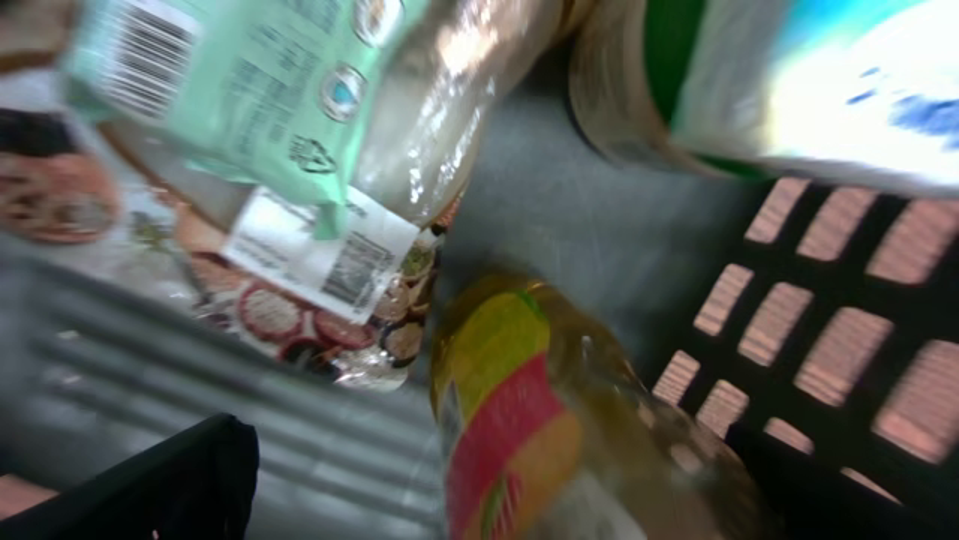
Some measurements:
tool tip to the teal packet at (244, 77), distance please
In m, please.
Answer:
0.101
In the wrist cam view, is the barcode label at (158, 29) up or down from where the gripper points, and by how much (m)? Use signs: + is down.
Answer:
-0.073
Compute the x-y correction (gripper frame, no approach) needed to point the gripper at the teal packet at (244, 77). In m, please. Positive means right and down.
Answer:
-0.056, -0.063
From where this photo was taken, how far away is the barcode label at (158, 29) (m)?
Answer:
0.115
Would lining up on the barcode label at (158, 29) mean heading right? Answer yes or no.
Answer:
no
